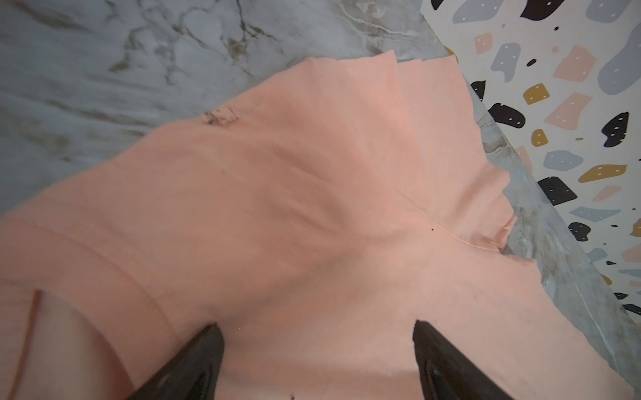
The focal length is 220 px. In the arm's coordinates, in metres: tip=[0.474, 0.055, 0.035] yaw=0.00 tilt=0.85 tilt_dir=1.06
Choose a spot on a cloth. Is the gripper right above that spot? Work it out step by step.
Cloth: at (308, 217)
Spot straight below the gripper: (291, 327)
Gap right in the image ≈ 0.009 m
Gap up in the image ≈ 0.054 m
Image right, in the arm's axes = (cos(yaw), sin(yaw)) = (cos(0.00), sin(0.00)) = (1.000, 0.000)
Image up, in the arm's axes = (-sin(yaw), cos(yaw)) = (0.000, 1.000)
Move = gap right × image right + gap up × image up = 0.009 × (1.000, 0.000) + 0.054 × (0.000, 1.000) = (0.009, 0.054) m
Goal = tip + move = (0.474, 0.055) + (0.009, 0.054) = (0.483, 0.109) m
Length of the move = √(0.009² + 0.054²) = 0.055 m
Lined up (within 0.02 m)? 0.055 ≥ 0.02, so no
